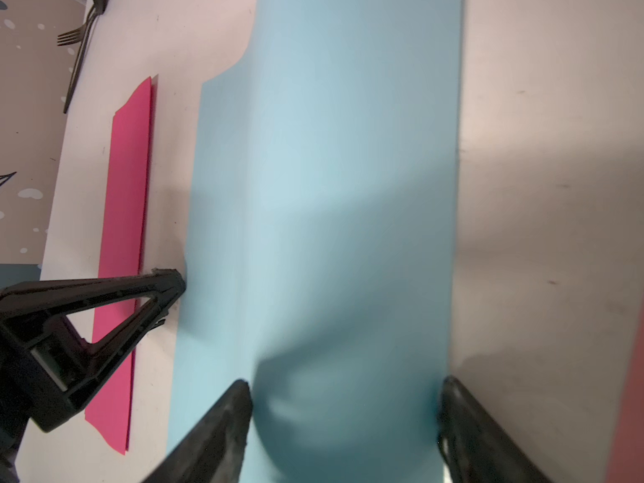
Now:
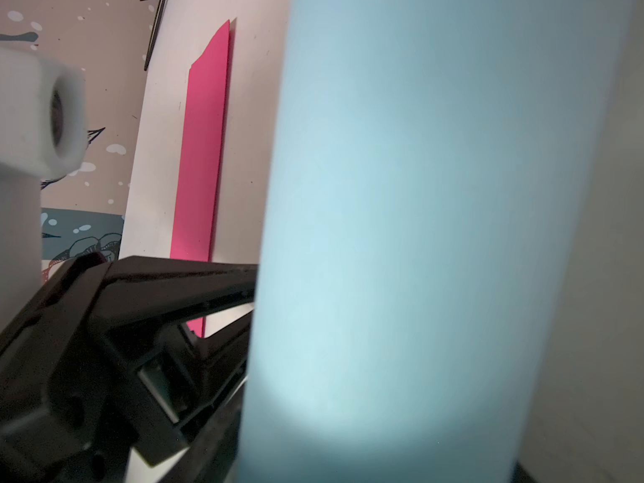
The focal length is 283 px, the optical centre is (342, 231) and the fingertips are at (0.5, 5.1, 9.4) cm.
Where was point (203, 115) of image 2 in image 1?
[127, 161]
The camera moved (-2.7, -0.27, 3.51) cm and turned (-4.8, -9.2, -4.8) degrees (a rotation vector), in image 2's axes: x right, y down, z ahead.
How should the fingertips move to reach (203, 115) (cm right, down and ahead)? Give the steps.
In image 1: (127, 161)
Lens distortion: small, but non-square pixels can throw off triangulation
Estimated depth ≈ 26.5 cm
Right of the camera ≈ -13.1 cm
Down from the camera ≈ -10.2 cm
Offset = (right, down, depth) - fingertips = (-13.1, -10.2, 26.5) - (0.5, 5.1, 9.4) = (-13.6, -15.3, 17.1) cm
Between the fingers? no
